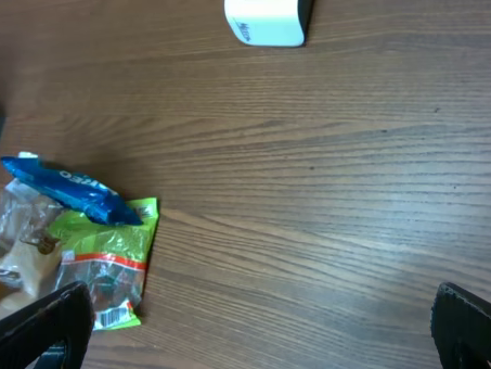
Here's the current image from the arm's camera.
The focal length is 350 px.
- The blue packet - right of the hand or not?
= No.
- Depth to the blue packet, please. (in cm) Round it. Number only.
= 41
